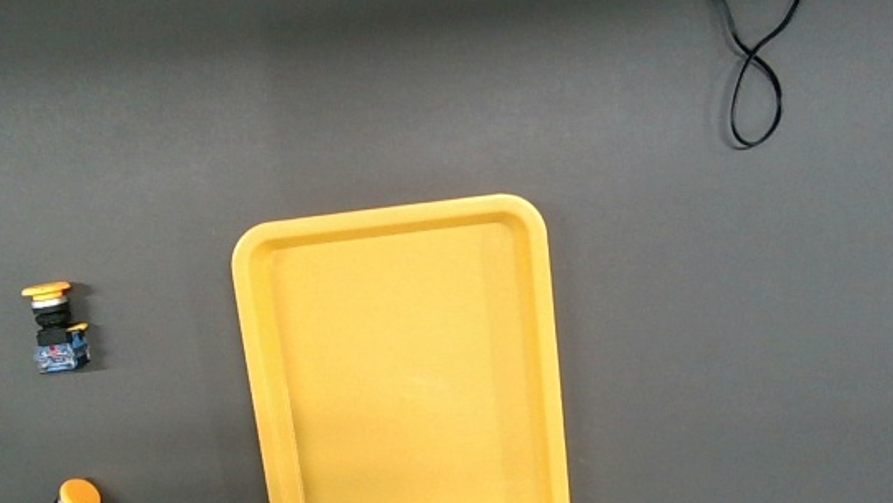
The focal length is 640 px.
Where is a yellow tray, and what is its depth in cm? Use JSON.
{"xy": [252, 348], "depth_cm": 55.4}
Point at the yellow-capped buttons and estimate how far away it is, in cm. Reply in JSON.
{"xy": [55, 324], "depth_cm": 56.7}
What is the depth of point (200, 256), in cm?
57.2
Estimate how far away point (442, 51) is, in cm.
53.4
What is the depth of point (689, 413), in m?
0.570
